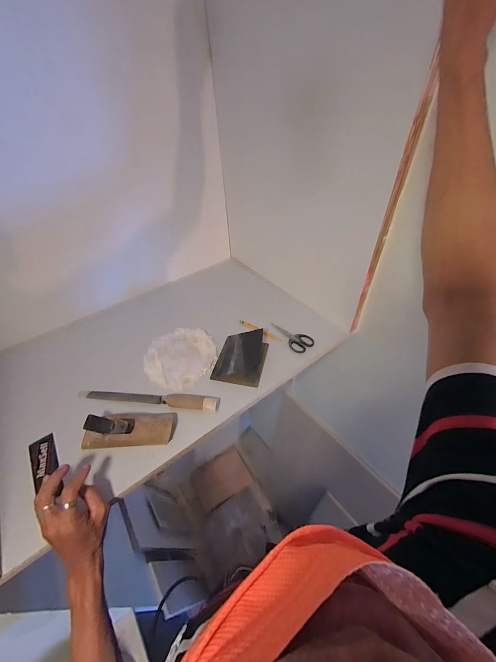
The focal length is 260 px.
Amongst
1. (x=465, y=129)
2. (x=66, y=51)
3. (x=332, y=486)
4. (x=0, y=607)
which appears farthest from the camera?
(x=332, y=486)

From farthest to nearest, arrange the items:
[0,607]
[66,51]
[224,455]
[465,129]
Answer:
[224,455], [66,51], [0,607], [465,129]

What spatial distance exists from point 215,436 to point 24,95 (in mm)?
1948

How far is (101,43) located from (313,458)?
160.9 cm

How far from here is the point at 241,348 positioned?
2.119ft

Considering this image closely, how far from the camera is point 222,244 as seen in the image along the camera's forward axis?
3.181ft

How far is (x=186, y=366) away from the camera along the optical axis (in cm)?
63.8

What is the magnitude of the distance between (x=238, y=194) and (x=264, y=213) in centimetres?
11.4

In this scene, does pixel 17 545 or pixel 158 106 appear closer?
pixel 17 545

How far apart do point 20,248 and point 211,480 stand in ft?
6.230

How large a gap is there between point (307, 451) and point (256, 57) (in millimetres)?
1500

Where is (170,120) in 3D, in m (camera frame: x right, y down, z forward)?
(-0.210, -0.570, 0.713)

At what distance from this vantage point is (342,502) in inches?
48.48

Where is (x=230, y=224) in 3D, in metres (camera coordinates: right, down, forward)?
(-0.063, -0.379, 0.937)

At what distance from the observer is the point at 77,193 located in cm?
65.0

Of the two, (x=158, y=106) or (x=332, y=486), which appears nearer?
(x=158, y=106)

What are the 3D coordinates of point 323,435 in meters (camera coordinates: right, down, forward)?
(0.369, 0.508, 1.286)

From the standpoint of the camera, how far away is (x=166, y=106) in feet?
2.263

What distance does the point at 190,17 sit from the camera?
0.601m

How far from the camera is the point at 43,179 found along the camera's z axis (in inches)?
22.52

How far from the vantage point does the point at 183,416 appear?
556 mm

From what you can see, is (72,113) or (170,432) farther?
(72,113)

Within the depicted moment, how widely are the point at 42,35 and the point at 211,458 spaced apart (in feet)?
6.962
